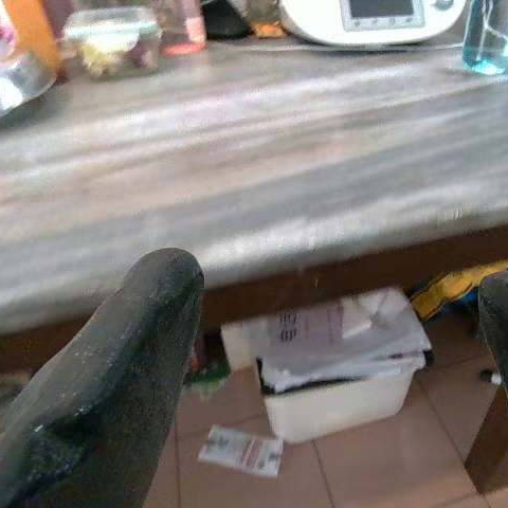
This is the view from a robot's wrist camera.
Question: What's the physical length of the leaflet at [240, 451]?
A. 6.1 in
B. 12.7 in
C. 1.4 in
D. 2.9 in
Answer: A

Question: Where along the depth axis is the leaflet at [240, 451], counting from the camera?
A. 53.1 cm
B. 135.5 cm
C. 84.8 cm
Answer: C

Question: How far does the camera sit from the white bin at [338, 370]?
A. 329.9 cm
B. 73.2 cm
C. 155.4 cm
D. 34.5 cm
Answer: B

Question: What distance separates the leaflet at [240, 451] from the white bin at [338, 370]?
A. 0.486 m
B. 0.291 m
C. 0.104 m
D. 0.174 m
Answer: B

